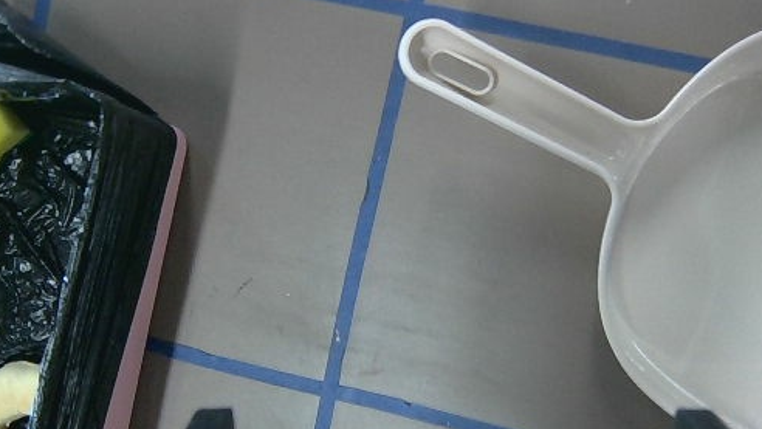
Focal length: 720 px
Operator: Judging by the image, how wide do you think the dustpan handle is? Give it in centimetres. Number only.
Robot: 3.4
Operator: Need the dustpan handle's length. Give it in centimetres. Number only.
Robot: 14.6
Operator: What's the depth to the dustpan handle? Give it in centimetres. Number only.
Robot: 40.6
